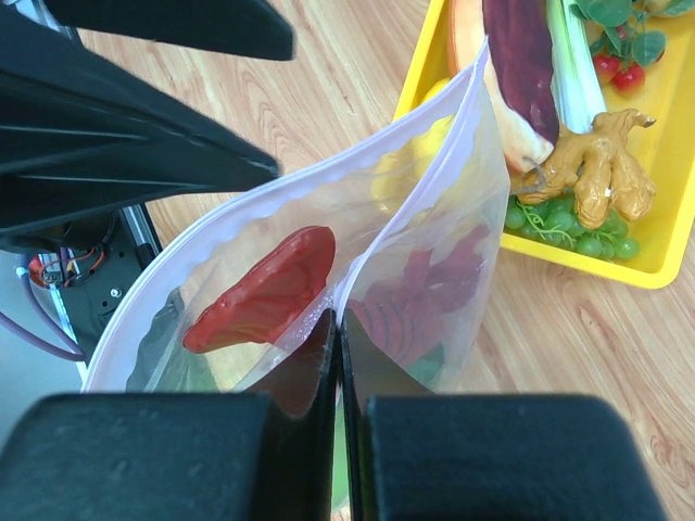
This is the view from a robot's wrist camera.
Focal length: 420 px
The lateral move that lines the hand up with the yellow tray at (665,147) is 28.4 centimetres to the right.
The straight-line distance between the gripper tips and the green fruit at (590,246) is 28.4 centimetres.
